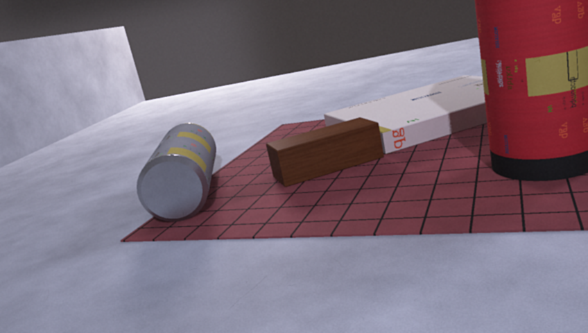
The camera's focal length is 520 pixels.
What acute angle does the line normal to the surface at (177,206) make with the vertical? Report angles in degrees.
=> 90°
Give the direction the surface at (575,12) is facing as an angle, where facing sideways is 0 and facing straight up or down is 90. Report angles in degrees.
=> 0°
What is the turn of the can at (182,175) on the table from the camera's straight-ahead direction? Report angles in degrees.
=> 2°
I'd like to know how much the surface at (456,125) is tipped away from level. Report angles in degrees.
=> 90°
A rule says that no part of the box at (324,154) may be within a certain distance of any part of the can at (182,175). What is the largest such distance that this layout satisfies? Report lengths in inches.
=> 1.9 in
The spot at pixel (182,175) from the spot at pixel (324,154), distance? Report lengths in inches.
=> 4.6 in
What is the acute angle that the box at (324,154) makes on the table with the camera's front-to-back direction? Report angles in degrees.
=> 75°
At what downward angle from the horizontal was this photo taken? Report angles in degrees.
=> 16°
